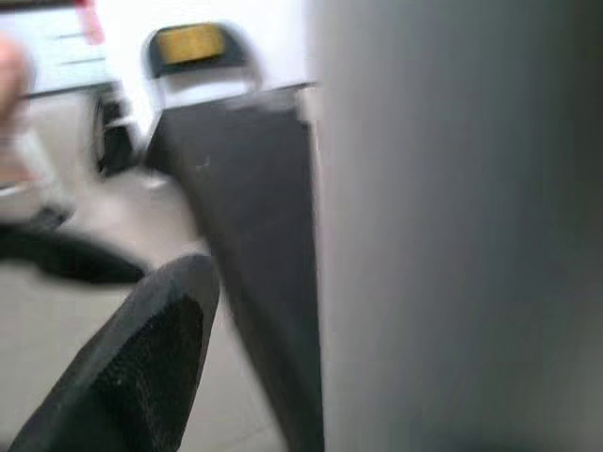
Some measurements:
> Estimate the true distance between the surface at (382, 93) and the leg @ (451, 236). [m] Digits only.
0.035
> Estimate the true distance between the surface at (380, 72) and the surface at (421, 129). [m] Digits only.
0.017
> Estimate the true distance between the surface at (385, 209) and the surface at (407, 173). [m] Digits only.
0.009
> Estimate the true distance between the surface at (374, 275) and the surface at (41, 233). [m] Digits only.
0.190
> the camera and the surface at (385, 209) less than 0.1 meters apart? (yes/no)
Yes
> Distance of the leg @ (451, 236) from the lens (m)? Digits only.
0.045
> Taking 0.02 meters as the threshold, is the surface at (421, 129) beyond it from the camera? (yes/no)
Yes
> please estimate depth for the surface at (380, 72)
[m] Digits only.
0.069
